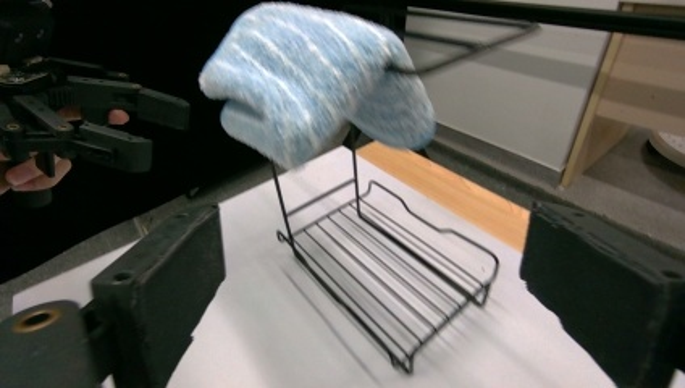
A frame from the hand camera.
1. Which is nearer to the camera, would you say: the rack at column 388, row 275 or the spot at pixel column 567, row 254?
The spot at pixel column 567, row 254
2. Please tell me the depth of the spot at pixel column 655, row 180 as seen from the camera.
Approximately 138.1 centimetres
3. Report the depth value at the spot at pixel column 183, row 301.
Approximately 7.6 centimetres
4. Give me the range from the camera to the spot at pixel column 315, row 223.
Approximately 47.8 centimetres
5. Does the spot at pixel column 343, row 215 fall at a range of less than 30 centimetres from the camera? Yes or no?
No
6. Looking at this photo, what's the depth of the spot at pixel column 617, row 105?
Approximately 114.3 centimetres
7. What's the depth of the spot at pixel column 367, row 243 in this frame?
Approximately 44.2 centimetres
